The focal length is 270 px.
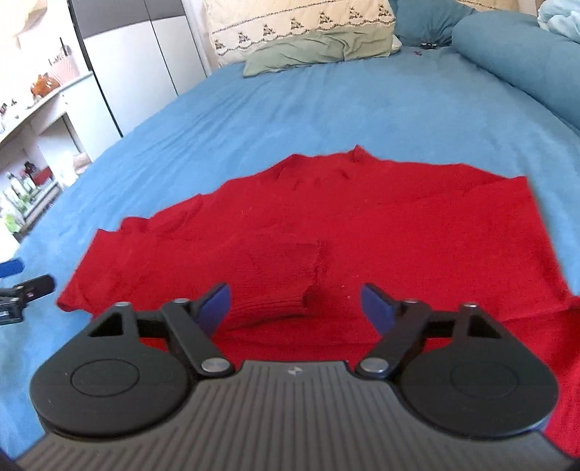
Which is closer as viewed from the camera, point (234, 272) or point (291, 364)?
point (291, 364)

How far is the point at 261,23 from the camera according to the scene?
1179 mm

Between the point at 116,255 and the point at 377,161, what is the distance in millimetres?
333

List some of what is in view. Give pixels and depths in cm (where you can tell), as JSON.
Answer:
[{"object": "blue bed sheet", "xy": [326, 108], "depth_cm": 48.5}, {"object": "rolled blue duvet", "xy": [525, 61]}, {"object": "red garment", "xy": [362, 232], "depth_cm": 22.2}, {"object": "green cloth", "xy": [315, 50], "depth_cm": 90.8}, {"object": "cabinet", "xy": [54, 108]}]

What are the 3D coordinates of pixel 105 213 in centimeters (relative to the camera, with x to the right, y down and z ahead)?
(-32.2, -2.5, 38.2)

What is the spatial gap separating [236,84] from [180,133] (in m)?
0.449

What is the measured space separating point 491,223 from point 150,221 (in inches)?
15.16

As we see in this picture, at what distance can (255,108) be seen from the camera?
589 millimetres

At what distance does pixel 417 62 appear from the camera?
0.692m

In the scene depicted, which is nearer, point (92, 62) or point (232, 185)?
point (232, 185)

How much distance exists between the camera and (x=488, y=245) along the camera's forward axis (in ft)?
0.579

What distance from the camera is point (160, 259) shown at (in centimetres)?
25.5

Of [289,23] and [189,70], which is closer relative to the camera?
[289,23]

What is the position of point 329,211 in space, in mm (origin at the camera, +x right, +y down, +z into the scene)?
(33, -16, 253)

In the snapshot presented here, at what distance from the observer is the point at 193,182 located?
14.93 inches

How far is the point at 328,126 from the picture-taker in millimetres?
417

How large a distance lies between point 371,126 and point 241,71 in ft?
3.230

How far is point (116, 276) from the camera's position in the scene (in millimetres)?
248
